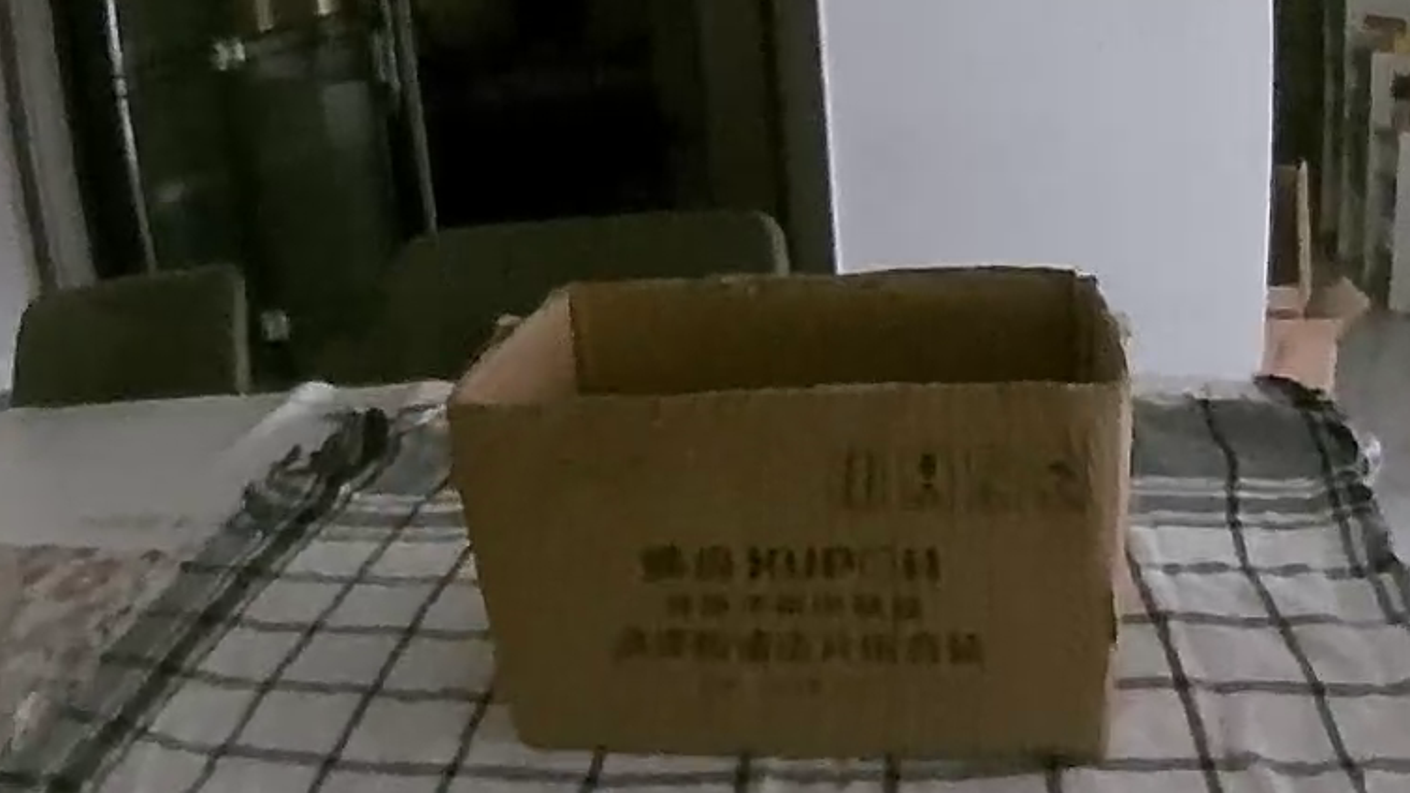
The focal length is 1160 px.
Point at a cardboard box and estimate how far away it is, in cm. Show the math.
Location: (812, 519)
Edge pixels: (466, 514), (1126, 514)
Span in the image = 1126 − 466 = 660 px
True span ≈ 22.6 cm
Distance from the camera = focal length × true span / span in the image = 1160 × 22.6 / 660 = 39.7 cm
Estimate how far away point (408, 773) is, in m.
0.436
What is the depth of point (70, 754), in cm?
44.8
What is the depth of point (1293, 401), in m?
0.707
